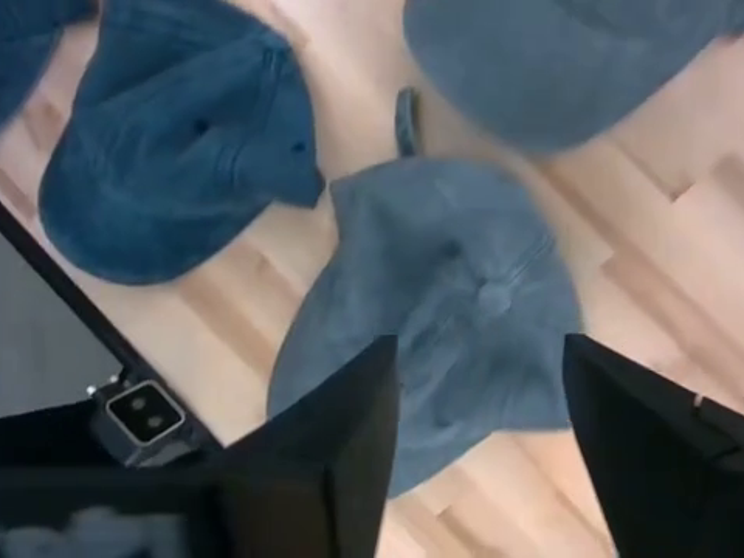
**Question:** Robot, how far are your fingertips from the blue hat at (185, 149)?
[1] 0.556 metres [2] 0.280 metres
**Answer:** [2] 0.280 metres

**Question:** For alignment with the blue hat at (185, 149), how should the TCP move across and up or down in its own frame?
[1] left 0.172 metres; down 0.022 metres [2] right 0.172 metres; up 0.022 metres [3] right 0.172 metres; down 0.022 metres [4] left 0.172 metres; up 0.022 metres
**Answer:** [4] left 0.172 metres; up 0.022 metres

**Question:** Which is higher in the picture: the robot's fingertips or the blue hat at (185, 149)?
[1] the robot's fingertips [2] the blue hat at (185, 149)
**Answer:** [2] the blue hat at (185, 149)

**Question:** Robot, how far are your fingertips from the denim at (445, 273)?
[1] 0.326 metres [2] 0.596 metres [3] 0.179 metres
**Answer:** [3] 0.179 metres

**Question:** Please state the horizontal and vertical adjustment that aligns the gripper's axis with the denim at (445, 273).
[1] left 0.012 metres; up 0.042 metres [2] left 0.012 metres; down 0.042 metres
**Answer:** [2] left 0.012 metres; down 0.042 metres

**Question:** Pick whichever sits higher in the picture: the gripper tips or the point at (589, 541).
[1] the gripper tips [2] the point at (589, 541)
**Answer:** [1] the gripper tips

